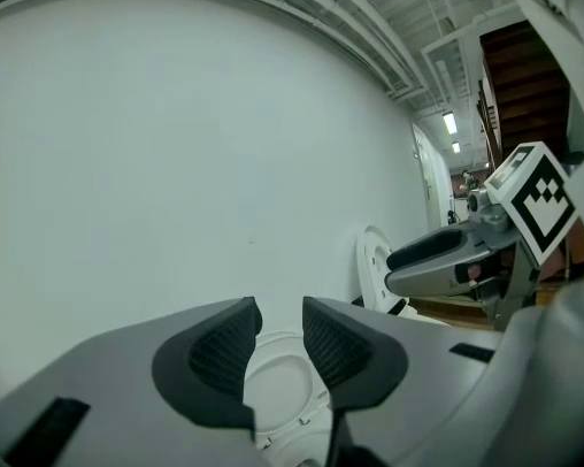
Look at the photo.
Estimate the distance between the camera and pixel (298, 173). Roughly is fine.

79cm

Say whether pixel (333, 169) sits closer to the lens than pixel (189, 268) does. Return a boolean.

False

What's the camera depth reading for pixel (254, 174)? Roughly is fine.

65cm

Give me the depth of pixel (359, 262). Roughly is fine.

92cm

is pixel (256, 182) behind pixel (238, 336) depth-wise
Return a boolean.

True

